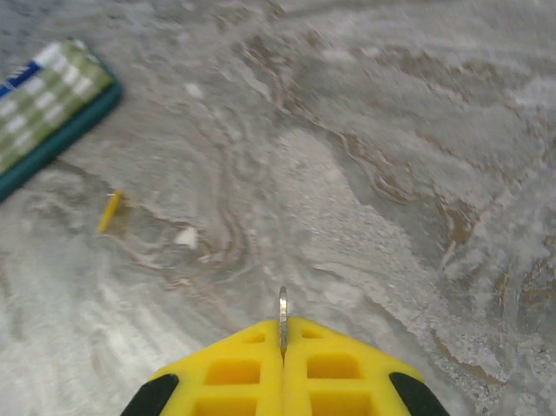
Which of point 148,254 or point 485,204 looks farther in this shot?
point 148,254

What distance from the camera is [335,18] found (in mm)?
352

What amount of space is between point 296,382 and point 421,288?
0.167 metres

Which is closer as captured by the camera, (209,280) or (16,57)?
(209,280)

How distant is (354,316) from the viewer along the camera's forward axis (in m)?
0.209

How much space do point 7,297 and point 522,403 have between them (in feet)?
1.303

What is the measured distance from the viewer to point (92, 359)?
252 millimetres

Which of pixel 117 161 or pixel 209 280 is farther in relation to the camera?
pixel 117 161

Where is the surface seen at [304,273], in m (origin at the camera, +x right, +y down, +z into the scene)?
(0.018, 0.045, 0.232)

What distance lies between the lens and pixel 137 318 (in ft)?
0.843

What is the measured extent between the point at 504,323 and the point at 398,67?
0.710 ft

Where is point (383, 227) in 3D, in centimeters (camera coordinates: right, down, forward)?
(7.1, 1.3, 23.0)

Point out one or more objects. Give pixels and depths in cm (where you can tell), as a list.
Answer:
- white fleck (185, 236): 27.9 cm
- keyring (282, 307)
- tiny key (109, 211): 31.9 cm

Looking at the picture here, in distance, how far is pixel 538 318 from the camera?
179mm

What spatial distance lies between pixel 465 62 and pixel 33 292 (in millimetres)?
421

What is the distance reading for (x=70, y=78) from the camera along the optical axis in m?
0.447

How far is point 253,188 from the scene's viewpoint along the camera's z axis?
0.280 metres

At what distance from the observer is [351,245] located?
231 millimetres
